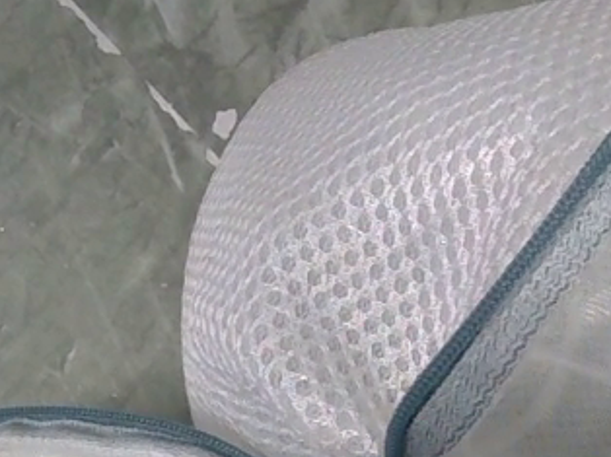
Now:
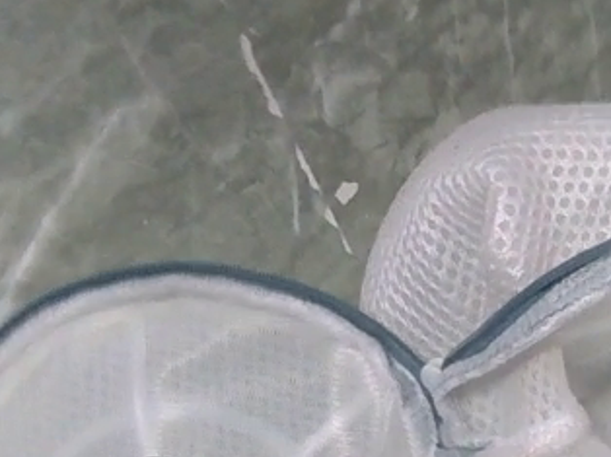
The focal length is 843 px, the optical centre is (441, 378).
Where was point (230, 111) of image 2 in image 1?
[55, 65]
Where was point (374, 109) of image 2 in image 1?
[228, 10]
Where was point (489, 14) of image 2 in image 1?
out of view
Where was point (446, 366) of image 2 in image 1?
moved
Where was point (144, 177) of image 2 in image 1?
out of view
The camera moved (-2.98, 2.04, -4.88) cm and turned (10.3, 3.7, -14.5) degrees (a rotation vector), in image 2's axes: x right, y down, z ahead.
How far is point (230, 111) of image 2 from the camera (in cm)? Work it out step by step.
In image 1: (55, 65)
Lens distortion: small
Without the rotation = (55, 65) rotated by (-10.3, -3.7, 14.5) degrees = (83, 132)
Disparity in x = 83 - 230 = -147 px
Pixels from centre = 83 - 441 = -358 px
Depth = (focal length · move right - pixels from centre · move ahead) / disparity = (843 · (-2.98) - (-358) · (-4.88)) / (-147) = (-2512.14 - 1747.04) / (-147) = -4259.18 / (-147) = 29.0 cm
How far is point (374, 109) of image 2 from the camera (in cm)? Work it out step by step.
In image 1: (228, 10)
Lens distortion: small
Without the rotation = (228, 10) rotated by (-10.3, -3.7, 14.5) degrees = (261, 129)
Disparity in x = 261 - 374 = -113 px
Pixels from centre = 261 - 441 = -180 px
Depth = (focal length · move right - pixels from centre · move ahead) / disparity = (843 · (-2.98) - (-180) · (-4.88)) / (-113) = (-2512.14 - 878.4) / (-113) = -3390.54 / (-113) = 30.0 cm
